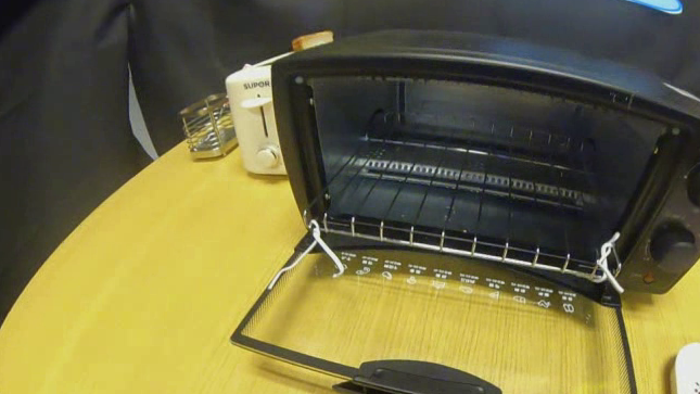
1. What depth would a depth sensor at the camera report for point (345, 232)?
Estimated at 30.5 cm.
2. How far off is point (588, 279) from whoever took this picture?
Point (588, 279) sits about 23.4 cm away.
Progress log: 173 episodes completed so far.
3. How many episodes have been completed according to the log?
The log says 173 episodes have been completed.
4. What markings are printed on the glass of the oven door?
There is a row of small white food icons with lines of text above them.
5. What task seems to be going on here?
It looks like something is about to be put into or taken out of the open oven, though no action is clearly visible.
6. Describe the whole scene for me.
A black toaster oven with its glass door open sits on a yellowish wooden table with a curved edge. To its left are a white toaster with bread sticking up behind it and a small metal wire rack. Dark fabric hangs in the background, and part of a white object shows at the right edge.
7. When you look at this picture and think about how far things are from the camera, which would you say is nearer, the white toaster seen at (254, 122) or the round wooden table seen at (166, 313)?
The round wooden table is closest.
